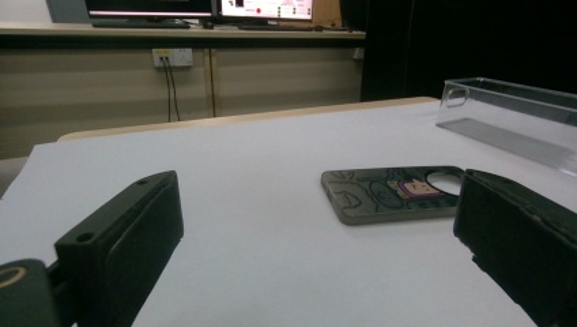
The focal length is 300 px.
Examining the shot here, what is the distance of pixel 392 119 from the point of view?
512 millimetres

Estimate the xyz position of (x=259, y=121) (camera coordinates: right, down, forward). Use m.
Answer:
(-0.046, -0.065, 0.460)

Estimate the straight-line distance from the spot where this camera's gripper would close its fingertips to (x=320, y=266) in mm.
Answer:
117

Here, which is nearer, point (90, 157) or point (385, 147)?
point (90, 157)

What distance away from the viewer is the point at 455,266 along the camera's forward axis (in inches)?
8.45

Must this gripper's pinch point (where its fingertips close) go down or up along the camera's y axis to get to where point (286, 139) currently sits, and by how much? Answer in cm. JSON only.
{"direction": "up", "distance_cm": 4.1}

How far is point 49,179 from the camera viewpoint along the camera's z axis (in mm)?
295

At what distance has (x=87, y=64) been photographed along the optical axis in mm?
1214

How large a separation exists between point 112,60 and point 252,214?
51.68 inches

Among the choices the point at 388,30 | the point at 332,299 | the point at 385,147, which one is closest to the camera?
the point at 332,299

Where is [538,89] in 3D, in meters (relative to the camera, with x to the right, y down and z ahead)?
(0.370, -0.111, 0.435)

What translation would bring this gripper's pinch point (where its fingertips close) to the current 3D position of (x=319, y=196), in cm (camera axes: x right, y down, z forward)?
(2.0, 2.5, 17.6)

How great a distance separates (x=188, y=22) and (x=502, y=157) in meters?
1.705

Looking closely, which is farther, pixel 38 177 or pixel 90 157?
pixel 90 157

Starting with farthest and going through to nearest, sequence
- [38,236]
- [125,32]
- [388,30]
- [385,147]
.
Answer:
[388,30] > [125,32] > [385,147] > [38,236]

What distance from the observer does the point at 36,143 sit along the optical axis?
4.064 feet

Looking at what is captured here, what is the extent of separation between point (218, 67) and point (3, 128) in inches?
35.88

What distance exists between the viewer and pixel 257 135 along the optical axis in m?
0.416

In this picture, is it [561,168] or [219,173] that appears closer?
[219,173]

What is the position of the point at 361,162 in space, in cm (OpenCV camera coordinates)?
(8.8, -0.1, 36.0)

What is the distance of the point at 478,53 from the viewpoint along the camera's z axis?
1155 mm

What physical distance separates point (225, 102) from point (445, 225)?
1462 mm

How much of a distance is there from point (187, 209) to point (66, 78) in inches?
51.27

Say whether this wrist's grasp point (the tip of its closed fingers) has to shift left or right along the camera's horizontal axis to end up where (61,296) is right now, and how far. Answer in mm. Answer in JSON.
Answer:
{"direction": "left", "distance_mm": 52}

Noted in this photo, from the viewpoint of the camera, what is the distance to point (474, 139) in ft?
1.455

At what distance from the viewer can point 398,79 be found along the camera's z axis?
1.517 meters

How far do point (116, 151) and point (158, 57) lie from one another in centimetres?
112.9
